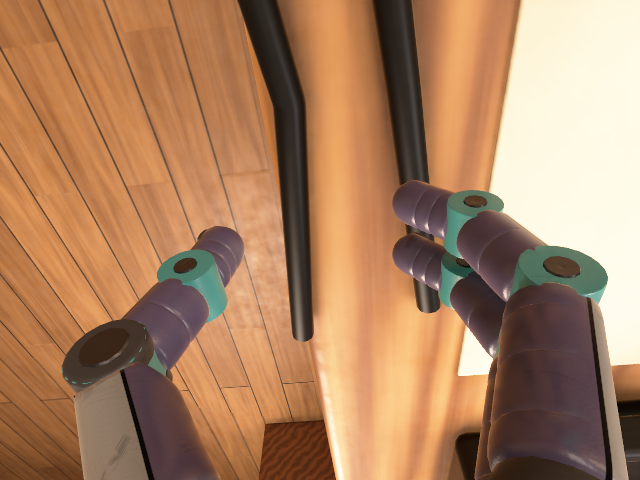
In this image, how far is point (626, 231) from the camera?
0.811ft

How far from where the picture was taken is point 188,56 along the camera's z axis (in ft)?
2.812

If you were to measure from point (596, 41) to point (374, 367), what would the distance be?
11.07 inches

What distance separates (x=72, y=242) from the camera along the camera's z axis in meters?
1.165

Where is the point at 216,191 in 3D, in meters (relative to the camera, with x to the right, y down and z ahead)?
(-0.300, -0.141, 1.061)

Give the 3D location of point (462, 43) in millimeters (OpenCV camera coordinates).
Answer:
(72, -100, 185)

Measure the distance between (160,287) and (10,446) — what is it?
2.646m

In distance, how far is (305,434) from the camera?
5.640 feet

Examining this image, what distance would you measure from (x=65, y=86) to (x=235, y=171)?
17.57 inches

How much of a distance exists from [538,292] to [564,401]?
0.022 metres

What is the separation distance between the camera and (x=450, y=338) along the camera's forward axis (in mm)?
316

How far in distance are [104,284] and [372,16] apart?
1361mm

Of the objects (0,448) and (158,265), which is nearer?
(158,265)

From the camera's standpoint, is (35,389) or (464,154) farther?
(35,389)

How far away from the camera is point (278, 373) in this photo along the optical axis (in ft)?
5.126

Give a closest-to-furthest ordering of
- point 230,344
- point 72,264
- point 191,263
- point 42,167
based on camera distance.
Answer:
point 191,263 < point 42,167 < point 72,264 < point 230,344

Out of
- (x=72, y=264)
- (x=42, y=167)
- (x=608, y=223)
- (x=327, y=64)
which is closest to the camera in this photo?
(x=327, y=64)

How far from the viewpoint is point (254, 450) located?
6.403 feet

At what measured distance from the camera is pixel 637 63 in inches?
7.37

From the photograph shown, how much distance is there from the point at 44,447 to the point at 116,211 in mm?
1667

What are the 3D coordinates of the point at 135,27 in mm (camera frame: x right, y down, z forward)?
(-415, -478, 823)

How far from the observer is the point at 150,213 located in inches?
43.44

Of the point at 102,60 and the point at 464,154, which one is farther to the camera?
the point at 102,60
